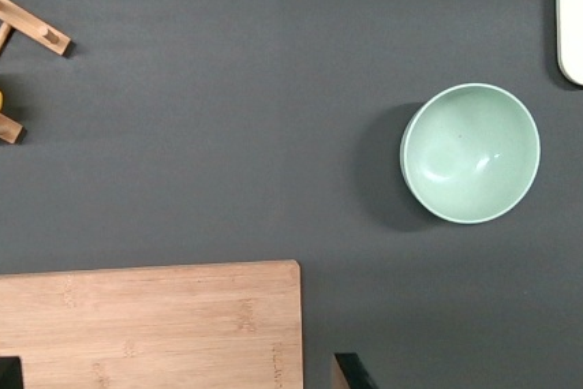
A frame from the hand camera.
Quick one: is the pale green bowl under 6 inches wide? yes
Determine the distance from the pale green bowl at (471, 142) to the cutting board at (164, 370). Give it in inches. 15.8 inches or so.
